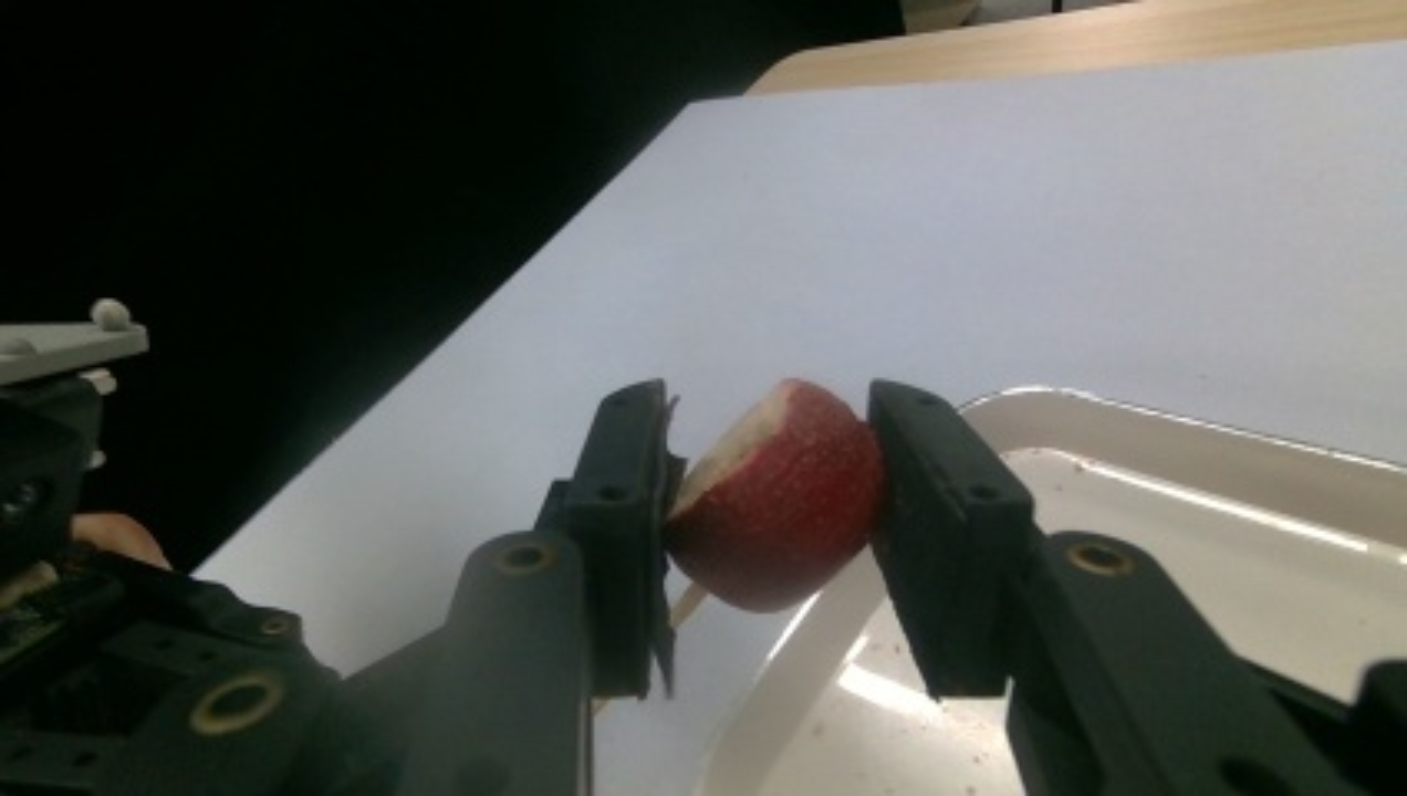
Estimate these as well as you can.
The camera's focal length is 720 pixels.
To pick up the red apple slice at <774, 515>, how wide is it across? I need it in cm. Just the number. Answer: 2.9
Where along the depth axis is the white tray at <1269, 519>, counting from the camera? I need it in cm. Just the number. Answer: 16.0
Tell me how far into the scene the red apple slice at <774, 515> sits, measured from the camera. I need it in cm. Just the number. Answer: 8.4
